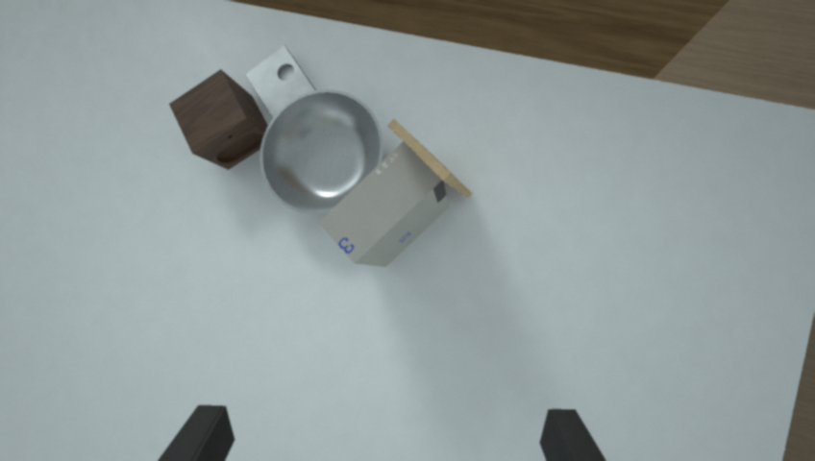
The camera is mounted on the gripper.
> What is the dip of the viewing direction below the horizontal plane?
78°
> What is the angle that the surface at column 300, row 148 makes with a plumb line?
59°
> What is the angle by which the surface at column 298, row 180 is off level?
35°
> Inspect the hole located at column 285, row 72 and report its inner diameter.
2 cm
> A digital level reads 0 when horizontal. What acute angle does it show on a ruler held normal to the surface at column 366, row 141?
52°
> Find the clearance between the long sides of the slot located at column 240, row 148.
3 cm
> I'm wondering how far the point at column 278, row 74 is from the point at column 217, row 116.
9 cm
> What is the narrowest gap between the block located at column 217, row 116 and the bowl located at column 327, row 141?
1 cm
